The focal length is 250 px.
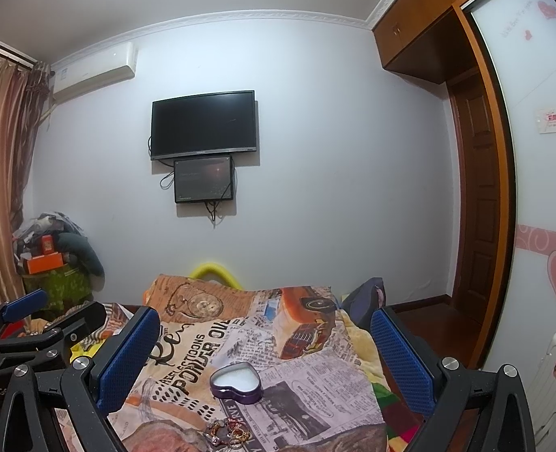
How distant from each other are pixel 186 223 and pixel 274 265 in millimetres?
677

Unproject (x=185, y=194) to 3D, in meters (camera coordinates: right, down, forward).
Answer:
(-0.602, -0.207, 1.550)

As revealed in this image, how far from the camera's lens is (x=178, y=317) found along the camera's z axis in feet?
2.381

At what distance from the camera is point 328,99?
1653 mm

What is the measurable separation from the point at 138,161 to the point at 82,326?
5.833 feet

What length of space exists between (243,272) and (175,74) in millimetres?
1570

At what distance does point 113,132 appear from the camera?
4.964ft

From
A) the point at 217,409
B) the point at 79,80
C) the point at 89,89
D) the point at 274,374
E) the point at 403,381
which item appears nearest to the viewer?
the point at 403,381

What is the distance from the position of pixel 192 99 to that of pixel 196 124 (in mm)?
197

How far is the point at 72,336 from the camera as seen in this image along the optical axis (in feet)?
0.319

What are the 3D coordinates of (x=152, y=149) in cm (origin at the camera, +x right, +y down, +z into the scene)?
(-84.5, -53.0, 150.0)

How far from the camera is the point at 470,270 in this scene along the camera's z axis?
5.287ft

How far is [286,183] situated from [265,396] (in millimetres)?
1420

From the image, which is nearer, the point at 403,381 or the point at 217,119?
the point at 403,381

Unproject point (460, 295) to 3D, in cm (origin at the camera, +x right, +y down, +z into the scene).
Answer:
(162.0, 57.6, 172.2)

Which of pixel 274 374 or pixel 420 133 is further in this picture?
pixel 420 133

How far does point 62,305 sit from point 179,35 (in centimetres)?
212.7

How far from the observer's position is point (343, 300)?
1.753 metres

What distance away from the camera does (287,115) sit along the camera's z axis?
1.638 metres

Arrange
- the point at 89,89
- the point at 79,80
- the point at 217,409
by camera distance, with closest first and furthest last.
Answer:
the point at 217,409 < the point at 79,80 < the point at 89,89

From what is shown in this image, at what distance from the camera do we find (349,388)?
1.347 feet

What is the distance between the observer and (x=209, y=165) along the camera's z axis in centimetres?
155.0
